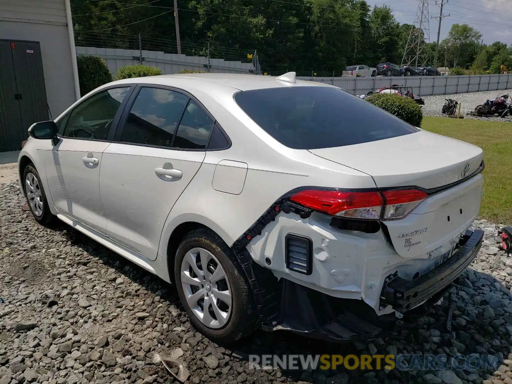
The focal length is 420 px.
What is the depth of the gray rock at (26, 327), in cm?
306.1
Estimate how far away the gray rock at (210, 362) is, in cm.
268.4
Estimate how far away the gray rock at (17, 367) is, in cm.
265.8
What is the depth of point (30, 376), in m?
2.60
